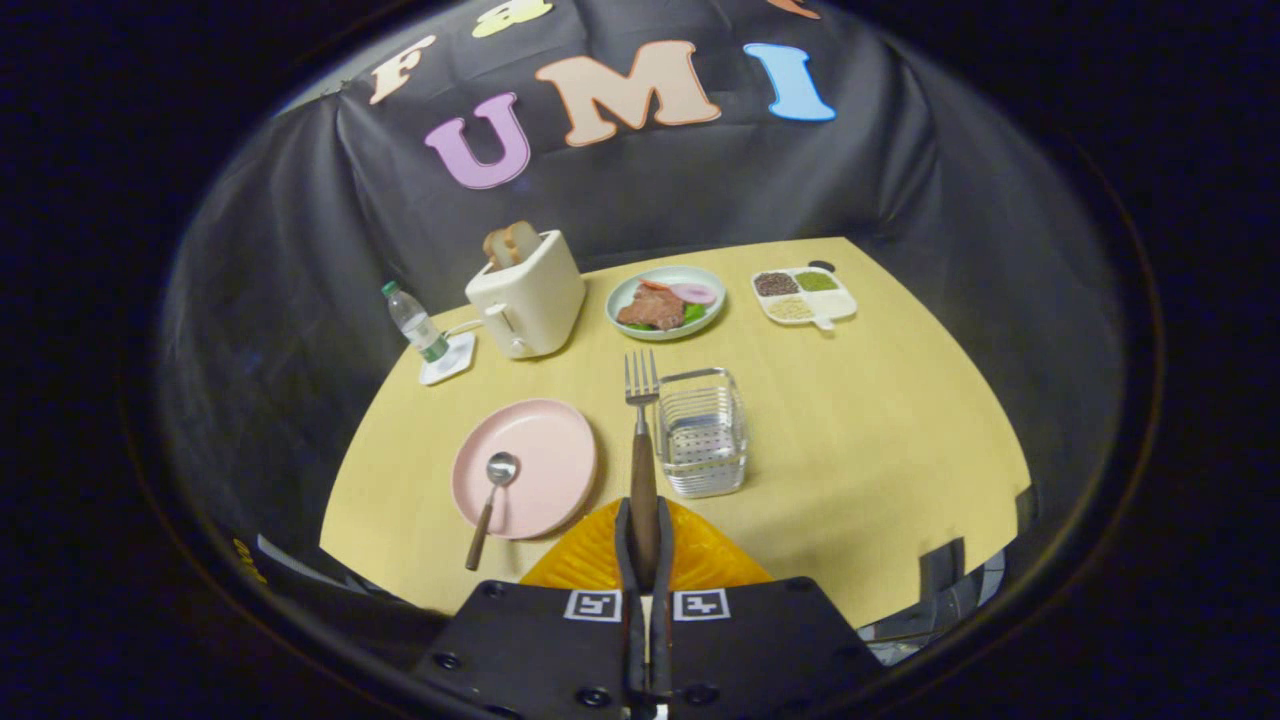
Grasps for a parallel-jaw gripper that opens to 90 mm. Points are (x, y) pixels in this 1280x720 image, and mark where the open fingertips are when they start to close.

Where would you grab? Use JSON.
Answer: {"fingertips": [[462, 520], [508, 490]]}

